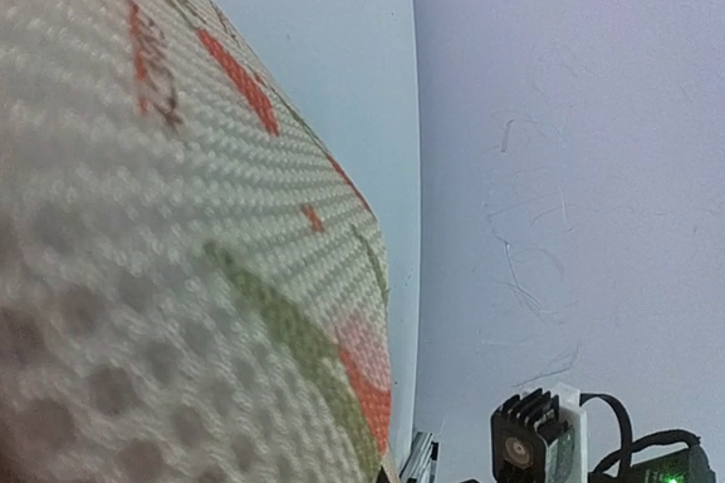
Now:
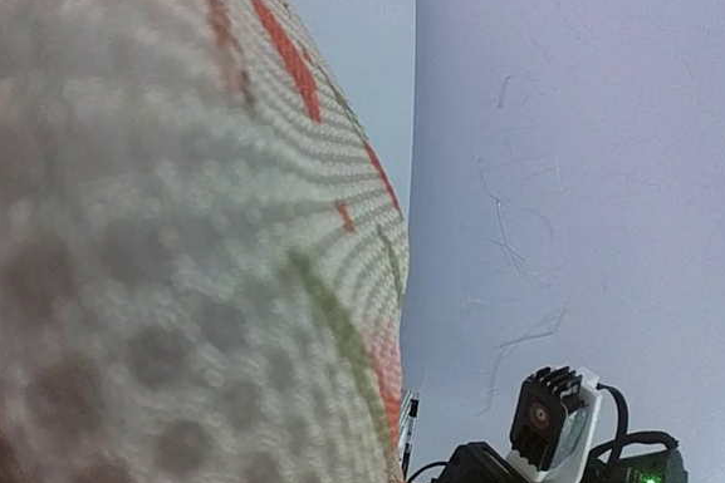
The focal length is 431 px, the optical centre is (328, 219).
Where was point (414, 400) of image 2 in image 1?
[434, 443]
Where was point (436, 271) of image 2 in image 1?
[450, 316]
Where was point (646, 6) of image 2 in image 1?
[639, 38]
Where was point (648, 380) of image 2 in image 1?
[668, 408]
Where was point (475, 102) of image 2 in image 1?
[479, 148]
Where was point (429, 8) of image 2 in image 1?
[429, 58]
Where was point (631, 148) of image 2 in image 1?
[634, 180]
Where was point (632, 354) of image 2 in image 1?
[650, 383]
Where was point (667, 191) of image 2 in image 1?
[673, 219]
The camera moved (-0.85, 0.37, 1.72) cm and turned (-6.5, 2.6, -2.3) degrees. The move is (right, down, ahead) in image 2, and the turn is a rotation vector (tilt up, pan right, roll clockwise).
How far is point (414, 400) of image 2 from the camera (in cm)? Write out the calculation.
In image 1: (434, 443)
Lens distortion: too large to triangulate
Estimated depth ~ 61.5 cm
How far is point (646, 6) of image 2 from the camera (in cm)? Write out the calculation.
In image 1: (639, 38)
Lens distortion: too large to triangulate
Estimated depth ~ 40.0 cm
